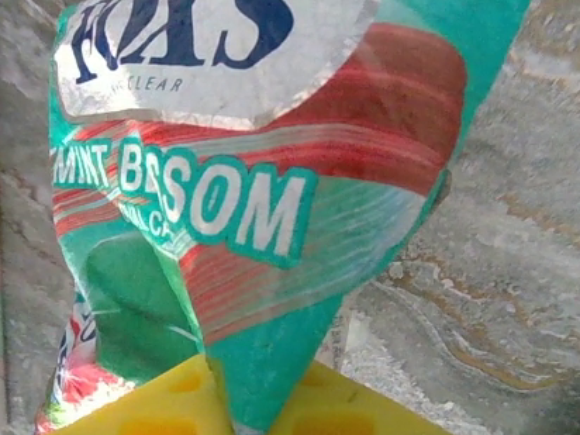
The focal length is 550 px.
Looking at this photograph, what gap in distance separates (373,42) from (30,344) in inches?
9.46

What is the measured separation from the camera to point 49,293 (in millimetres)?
244

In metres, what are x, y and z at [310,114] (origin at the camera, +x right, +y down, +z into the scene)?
(0.002, -0.013, 0.068)

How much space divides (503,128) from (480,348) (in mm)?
73

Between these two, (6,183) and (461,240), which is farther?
(6,183)

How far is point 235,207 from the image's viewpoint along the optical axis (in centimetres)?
7.1

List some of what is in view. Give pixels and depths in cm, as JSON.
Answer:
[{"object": "glossy teal candy packet", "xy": [265, 192], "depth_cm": 6.9}]

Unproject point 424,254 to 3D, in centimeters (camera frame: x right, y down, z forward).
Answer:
(4.5, 1.2, 19.4)

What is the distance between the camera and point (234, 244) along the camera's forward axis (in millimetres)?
71

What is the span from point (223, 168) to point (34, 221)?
0.660 ft

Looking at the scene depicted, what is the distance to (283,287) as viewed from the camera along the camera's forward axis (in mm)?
67

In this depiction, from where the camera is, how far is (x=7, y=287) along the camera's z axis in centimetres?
25.2

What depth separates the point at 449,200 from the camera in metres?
0.19

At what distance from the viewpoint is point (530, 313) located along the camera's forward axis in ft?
0.61

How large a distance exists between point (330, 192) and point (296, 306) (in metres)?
0.01

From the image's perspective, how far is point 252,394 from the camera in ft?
0.23

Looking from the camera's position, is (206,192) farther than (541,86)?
No

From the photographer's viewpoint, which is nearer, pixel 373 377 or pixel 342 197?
pixel 342 197
